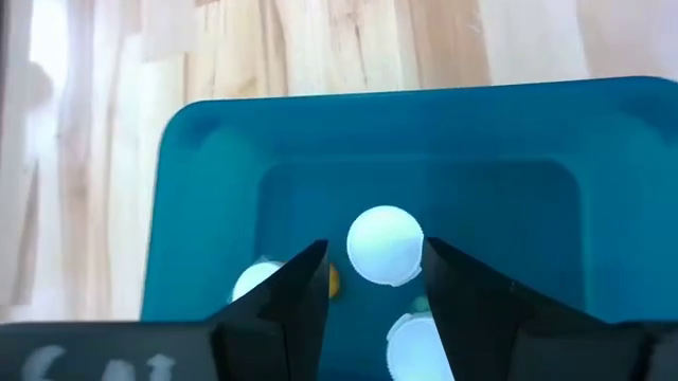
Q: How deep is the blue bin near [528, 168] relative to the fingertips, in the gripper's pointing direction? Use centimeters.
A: 6.3 centimeters.
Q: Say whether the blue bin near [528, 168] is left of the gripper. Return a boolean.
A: False
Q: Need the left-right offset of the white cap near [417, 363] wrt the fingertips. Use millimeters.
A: 14 millimeters to the right.
